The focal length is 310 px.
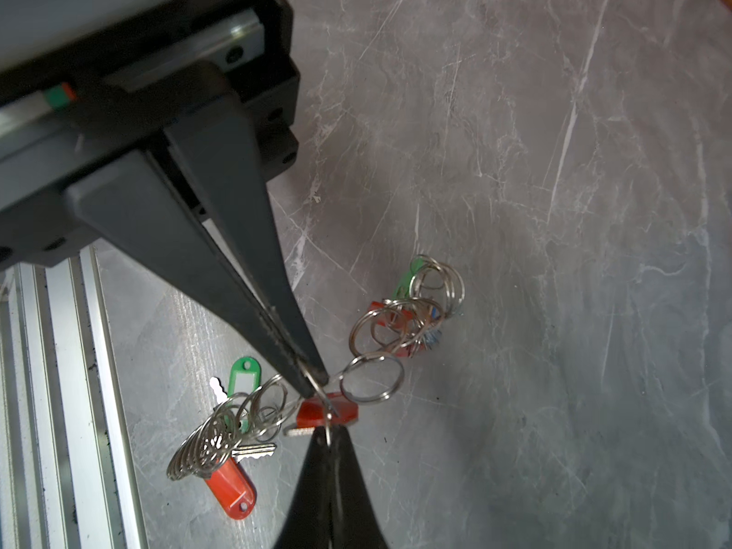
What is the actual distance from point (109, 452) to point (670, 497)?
403mm

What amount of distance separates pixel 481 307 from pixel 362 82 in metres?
0.23

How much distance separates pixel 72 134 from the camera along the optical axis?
0.193ft

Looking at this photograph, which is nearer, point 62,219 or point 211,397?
point 62,219

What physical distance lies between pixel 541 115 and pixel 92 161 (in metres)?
0.37

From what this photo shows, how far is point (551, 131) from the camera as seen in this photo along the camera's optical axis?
319 mm

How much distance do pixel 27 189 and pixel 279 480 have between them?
224 mm

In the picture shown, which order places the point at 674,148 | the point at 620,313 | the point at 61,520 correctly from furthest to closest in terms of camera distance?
1. the point at 674,148
2. the point at 620,313
3. the point at 61,520

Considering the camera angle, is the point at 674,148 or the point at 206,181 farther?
the point at 674,148

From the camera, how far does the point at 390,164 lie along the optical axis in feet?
0.96

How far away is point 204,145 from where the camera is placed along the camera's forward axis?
69 millimetres

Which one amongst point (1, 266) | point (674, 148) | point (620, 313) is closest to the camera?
point (1, 266)

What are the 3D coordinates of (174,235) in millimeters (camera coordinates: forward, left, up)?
(69, 46, 9)

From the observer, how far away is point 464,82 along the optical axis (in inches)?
12.75

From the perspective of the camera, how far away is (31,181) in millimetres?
56

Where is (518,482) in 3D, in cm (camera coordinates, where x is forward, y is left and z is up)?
(23.9, -10.6, -13.8)

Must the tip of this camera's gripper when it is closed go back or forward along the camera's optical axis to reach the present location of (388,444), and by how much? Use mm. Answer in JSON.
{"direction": "forward", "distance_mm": 139}

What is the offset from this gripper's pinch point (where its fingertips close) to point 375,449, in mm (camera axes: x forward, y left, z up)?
(137, -18, -71)

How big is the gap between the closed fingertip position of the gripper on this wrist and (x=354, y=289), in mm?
168

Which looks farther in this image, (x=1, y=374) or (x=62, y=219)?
(x=1, y=374)

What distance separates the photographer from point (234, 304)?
7.9 centimetres

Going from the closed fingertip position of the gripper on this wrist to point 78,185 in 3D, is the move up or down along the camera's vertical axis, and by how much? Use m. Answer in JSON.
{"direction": "up", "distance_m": 0.066}

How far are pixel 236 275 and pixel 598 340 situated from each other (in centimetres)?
29.5

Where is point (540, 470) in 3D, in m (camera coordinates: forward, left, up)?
(0.243, -0.123, -0.131)

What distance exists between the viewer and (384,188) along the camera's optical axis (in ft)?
0.93

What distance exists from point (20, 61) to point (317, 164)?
235mm

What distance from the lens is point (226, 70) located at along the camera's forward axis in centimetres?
8.6
